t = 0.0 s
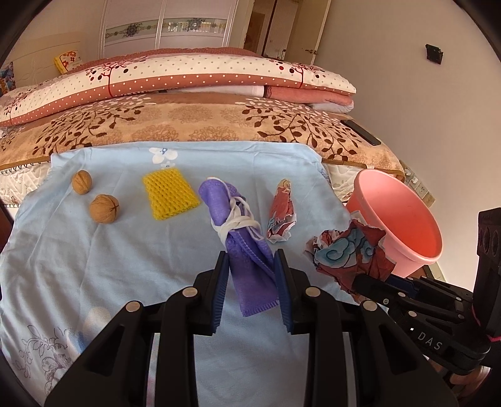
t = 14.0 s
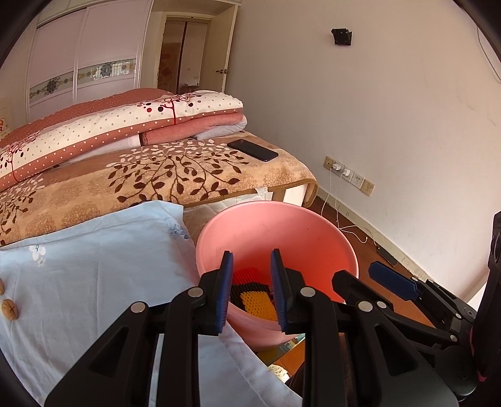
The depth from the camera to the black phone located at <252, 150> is 56.0 centimetres.
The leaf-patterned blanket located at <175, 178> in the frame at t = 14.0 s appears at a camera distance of 40.0 centimetres.
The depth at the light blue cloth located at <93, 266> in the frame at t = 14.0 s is 20.0 centimetres.
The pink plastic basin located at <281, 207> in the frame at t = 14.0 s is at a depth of 33.6 centimetres.
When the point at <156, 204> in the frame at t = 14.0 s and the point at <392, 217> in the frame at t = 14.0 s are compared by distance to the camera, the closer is the point at <156, 204> in the frame at t = 14.0 s.
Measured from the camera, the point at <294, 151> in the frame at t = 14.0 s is 157.4 centimetres away.
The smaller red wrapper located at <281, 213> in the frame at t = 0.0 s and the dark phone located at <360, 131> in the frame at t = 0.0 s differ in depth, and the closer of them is the smaller red wrapper.
